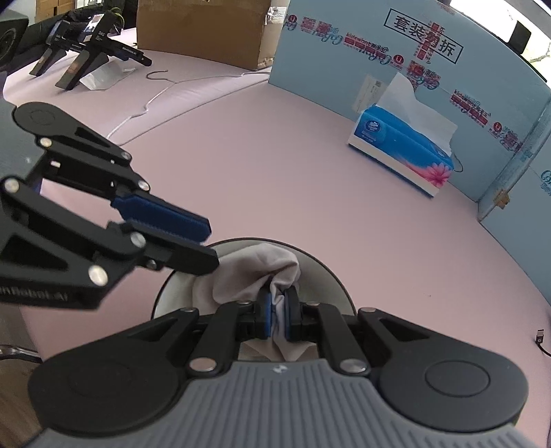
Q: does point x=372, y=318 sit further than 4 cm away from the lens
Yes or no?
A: yes
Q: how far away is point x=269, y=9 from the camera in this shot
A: About 37.2 cm.
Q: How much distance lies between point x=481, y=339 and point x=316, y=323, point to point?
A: I get 25.4 cm.
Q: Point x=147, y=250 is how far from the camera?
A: Close to 10.1 cm.
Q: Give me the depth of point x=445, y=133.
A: Close to 33.5 cm.
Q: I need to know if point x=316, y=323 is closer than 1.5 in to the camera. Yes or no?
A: no
